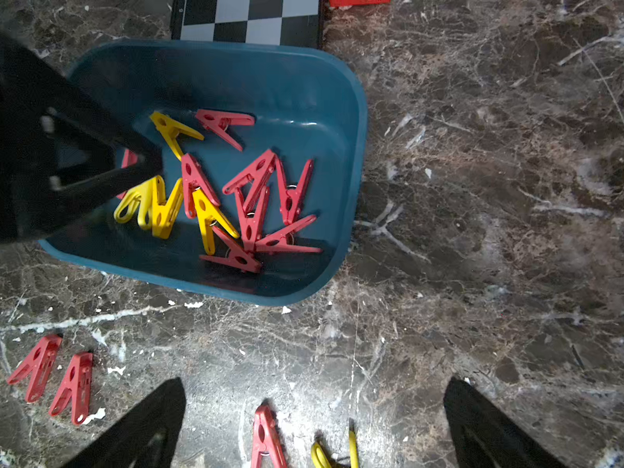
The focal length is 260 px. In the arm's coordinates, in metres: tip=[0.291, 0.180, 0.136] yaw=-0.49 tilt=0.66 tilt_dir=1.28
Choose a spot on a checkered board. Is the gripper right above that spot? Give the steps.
Checkered board: at (255, 22)
Spot straight below the gripper: (336, 335)
Offset right in the picture ≈ -0.067 m
Offset up in the picture ≈ 0.253 m
Picture right, in the arm's axes = (cos(yaw), sin(yaw)) = (cos(-0.49), sin(-0.49)) = (0.882, -0.471)
Picture up, in the arm's axes = (-sin(yaw), cos(yaw)) = (0.471, 0.882)
Move = offset right · picture right + offset up · picture up = -0.067 · (0.882, -0.471) + 0.253 · (0.471, 0.882) = (0.060, 0.255) m
Goal = tip + move = (0.291, 0.180) + (0.060, 0.255) = (0.351, 0.435) m
Length of the move = √(0.060² + 0.255²) = 0.262 m
Lined up (within 0.02 m)? 0.262 ≥ 0.02, so no
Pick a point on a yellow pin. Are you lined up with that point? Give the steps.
Yellow pin: at (169, 127)
Spot straight below the gripper: (336, 335)
Offset right in the picture ≈ -0.155 m
Offset up in the picture ≈ 0.176 m
Picture right, in the arm's axes = (cos(yaw), sin(yaw)) = (cos(-0.49), sin(-0.49)) = (0.882, -0.471)
Picture up, in the arm's axes = (-sin(yaw), cos(yaw)) = (0.471, 0.882)
Move = offset right · picture right + offset up · picture up = -0.155 · (0.882, -0.471) + 0.176 · (0.471, 0.882) = (-0.054, 0.228) m
Goal = tip + move = (0.291, 0.180) + (-0.054, 0.228) = (0.237, 0.408) m
Length of the move = √((-0.054)² + 0.228²) = 0.234 m
Lined up (within 0.02 m)? 0.234 ≥ 0.02, so no
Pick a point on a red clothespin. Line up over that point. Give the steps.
Red clothespin: at (36, 364)
Spot straight below the gripper: (336, 335)
Offset right in the picture ≈ -0.274 m
Offset up in the picture ≈ -0.030 m
Picture right, in the arm's axes = (cos(yaw), sin(yaw)) = (cos(-0.49), sin(-0.49)) = (0.882, -0.471)
Picture up, in the arm's axes = (-sin(yaw), cos(yaw)) = (0.471, 0.882)
Move = offset right · picture right + offset up · picture up = -0.274 · (0.882, -0.471) + (-0.030) · (0.471, 0.882) = (-0.256, 0.103) m
Goal = tip + move = (0.291, 0.180) + (-0.256, 0.103) = (0.035, 0.283) m
Length of the move = √((-0.256)² + 0.103²) = 0.276 m
Lined up already (within 0.02 m)? 0.276 ≥ 0.02, so no
